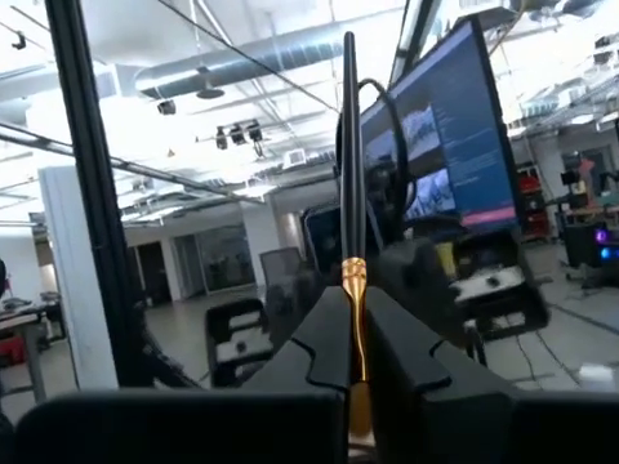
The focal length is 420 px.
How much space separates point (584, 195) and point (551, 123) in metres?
0.944

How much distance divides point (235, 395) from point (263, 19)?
361.1 cm

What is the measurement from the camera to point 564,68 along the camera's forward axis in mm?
4575

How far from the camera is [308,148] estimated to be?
4.982 m

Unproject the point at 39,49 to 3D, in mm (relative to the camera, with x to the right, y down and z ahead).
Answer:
(-1986, -1342, 3076)

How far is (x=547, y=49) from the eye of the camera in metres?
4.301

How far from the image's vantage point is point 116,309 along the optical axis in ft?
1.814

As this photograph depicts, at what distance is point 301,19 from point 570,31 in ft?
9.006

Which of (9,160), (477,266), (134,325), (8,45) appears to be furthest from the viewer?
(9,160)

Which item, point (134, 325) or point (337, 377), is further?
point (134, 325)

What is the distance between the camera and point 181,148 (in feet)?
16.003

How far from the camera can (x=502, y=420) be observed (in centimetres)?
3.9

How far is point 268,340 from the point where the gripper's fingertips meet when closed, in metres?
0.133

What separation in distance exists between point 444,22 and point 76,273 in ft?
12.174

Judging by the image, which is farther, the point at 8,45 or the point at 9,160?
the point at 9,160

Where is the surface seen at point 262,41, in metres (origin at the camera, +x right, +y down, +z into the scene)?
(-0.386, -1.560, 3.431)

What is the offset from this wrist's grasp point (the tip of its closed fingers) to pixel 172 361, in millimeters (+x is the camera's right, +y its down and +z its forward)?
(-198, 156, 457)

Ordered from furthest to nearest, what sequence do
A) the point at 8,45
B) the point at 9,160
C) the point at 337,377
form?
the point at 9,160 > the point at 8,45 > the point at 337,377

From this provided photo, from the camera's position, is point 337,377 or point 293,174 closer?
point 337,377

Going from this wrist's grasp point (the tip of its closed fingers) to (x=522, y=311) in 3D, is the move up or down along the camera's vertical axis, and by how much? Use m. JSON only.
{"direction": "down", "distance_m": 0.022}

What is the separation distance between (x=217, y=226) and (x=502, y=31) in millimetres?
3491

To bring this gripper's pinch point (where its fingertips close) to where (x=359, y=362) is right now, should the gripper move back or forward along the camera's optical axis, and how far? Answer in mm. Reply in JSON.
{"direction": "back", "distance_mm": 18}

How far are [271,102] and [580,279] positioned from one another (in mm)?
4155

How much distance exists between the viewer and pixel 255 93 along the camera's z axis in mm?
4246

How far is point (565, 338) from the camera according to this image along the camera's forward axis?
331.8 centimetres

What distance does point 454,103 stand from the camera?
2.801ft

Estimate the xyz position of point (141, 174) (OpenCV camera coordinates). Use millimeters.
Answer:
(-1932, -658, 4817)
